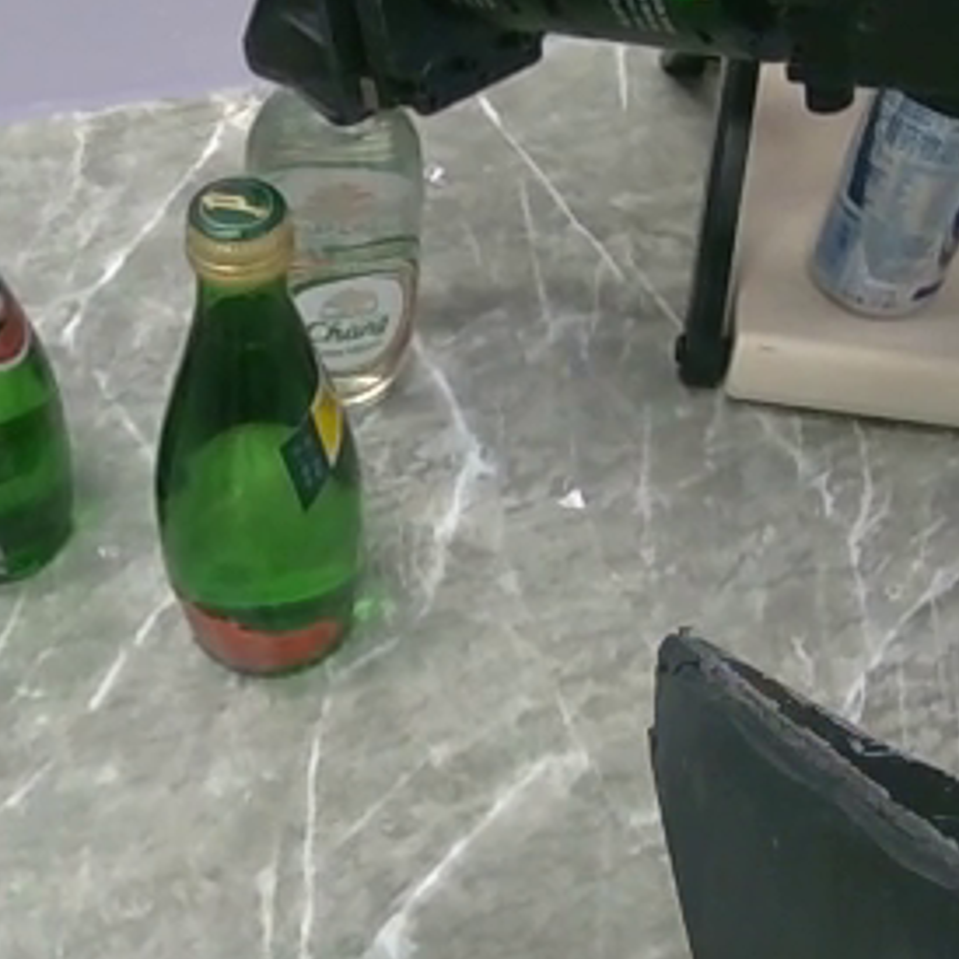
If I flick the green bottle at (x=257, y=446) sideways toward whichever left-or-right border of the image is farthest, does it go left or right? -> right
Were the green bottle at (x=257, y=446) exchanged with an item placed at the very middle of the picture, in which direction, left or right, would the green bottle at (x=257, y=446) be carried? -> right
